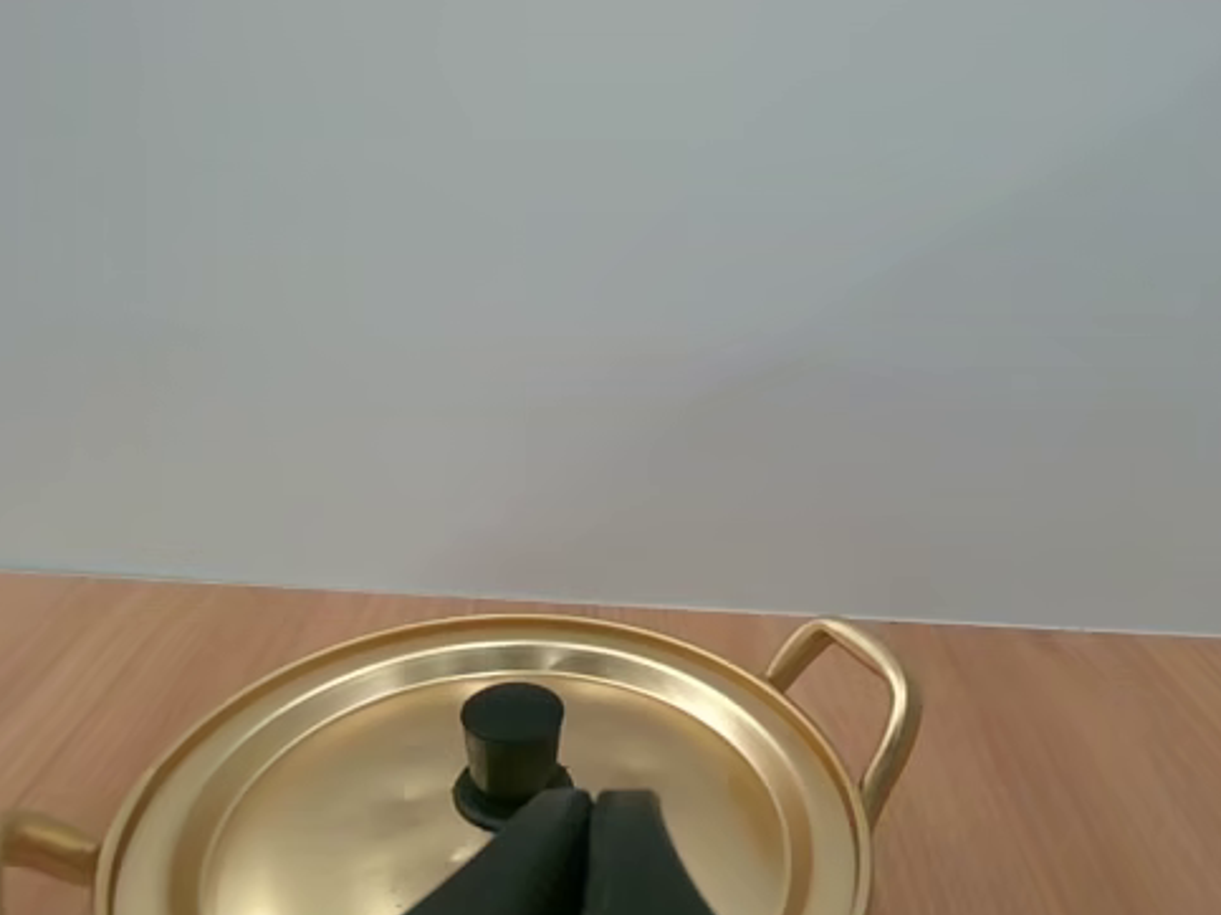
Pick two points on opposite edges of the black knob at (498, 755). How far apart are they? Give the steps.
Physical span ≈ 1.9 cm
Edge pixels: (466, 755), (557, 755)
Span in the image = 557 - 466 = 91 px
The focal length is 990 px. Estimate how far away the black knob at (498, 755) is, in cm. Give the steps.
Distance = focal length × physical span / span in the image = 990 × 1.9 / 91 = 20.7 cm
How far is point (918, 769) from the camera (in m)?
0.363
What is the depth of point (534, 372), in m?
0.392
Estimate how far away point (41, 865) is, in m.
0.186
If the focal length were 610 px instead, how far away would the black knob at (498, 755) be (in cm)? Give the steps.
Distance = focal length × physical span / span in the image = 610 × 1.9 / 91 = 12.7 cm
